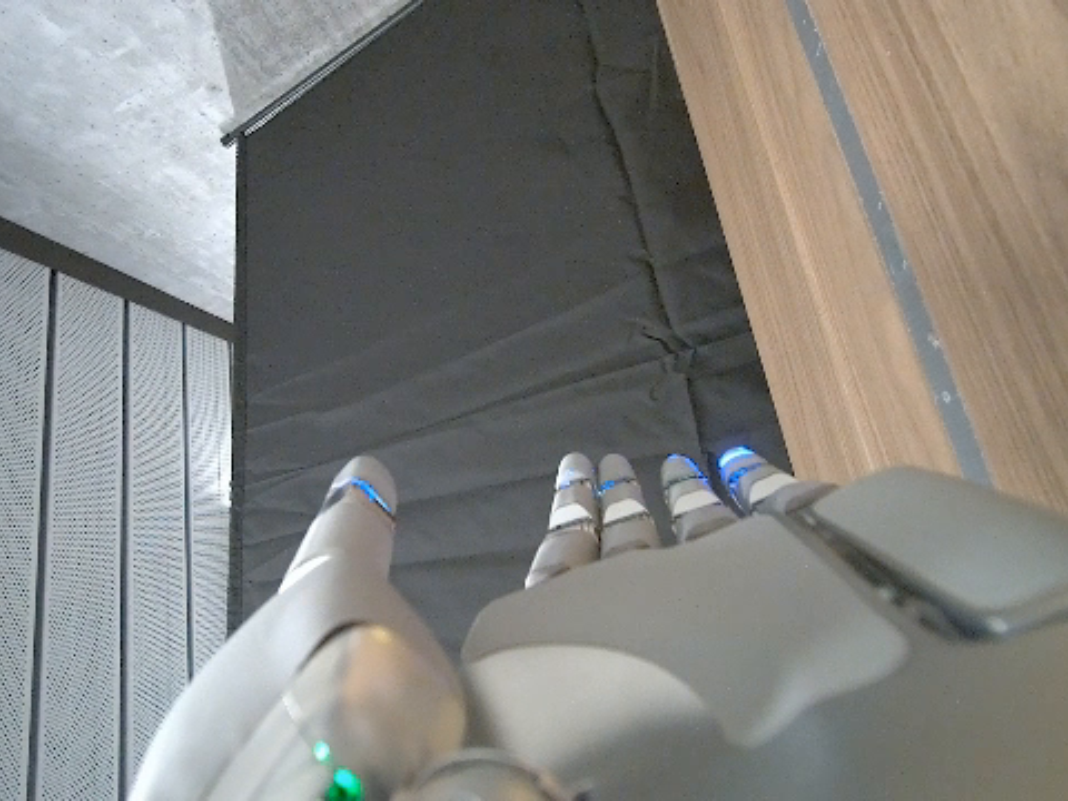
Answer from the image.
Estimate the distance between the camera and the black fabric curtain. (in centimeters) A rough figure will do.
Roughly 75 centimetres.
